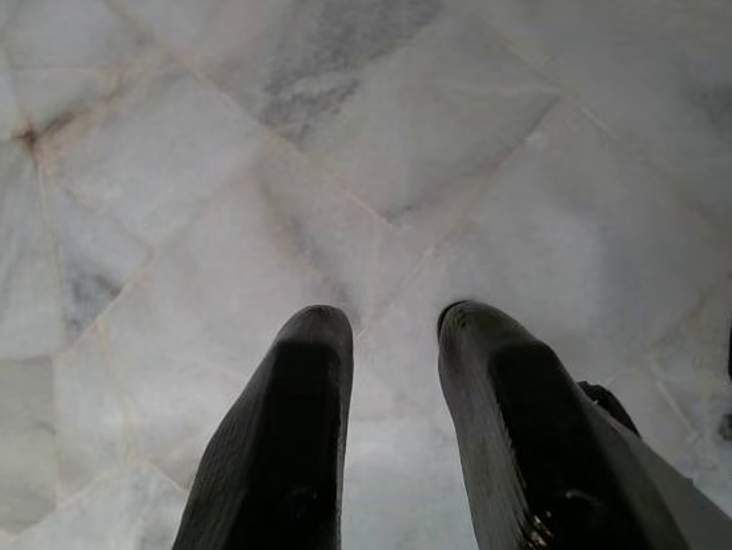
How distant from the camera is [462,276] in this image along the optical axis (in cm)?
66.4

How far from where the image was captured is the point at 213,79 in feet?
2.36

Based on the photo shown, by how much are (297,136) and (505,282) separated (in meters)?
0.32

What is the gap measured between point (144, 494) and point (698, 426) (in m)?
0.72

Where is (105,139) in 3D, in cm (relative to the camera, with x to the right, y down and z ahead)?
(-36.3, -19.0, 75.1)

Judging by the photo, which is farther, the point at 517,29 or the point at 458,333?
the point at 517,29

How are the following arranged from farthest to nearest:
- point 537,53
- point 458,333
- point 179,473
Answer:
1. point 179,473
2. point 537,53
3. point 458,333

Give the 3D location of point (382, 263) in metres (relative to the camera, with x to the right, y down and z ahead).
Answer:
(0.021, -0.015, 0.680)

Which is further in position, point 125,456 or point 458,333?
point 125,456

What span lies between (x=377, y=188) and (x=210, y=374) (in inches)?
13.03

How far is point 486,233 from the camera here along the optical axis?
660 mm

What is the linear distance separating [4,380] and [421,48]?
0.75m

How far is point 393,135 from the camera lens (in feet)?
2.23

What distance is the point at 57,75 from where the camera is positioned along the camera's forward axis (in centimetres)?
78.0

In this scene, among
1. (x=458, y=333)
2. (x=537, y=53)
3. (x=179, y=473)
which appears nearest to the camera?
(x=458, y=333)

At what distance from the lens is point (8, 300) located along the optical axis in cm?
78.1

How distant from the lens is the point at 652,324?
0.63 metres

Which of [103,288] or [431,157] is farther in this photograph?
[103,288]

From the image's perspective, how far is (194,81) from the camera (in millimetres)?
725

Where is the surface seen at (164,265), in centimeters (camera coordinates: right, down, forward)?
(-27.4, -1.3, 73.1)

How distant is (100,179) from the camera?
29.54 inches

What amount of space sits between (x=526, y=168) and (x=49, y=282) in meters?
0.67

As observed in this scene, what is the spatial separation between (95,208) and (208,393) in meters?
0.30
